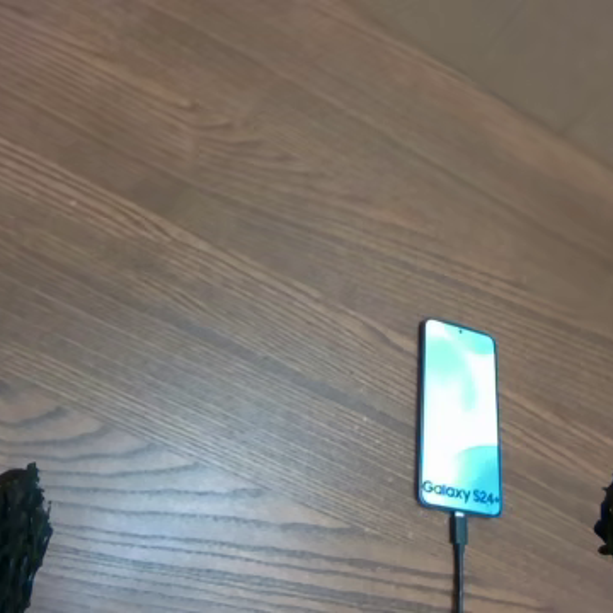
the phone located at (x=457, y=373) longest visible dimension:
15.3 cm
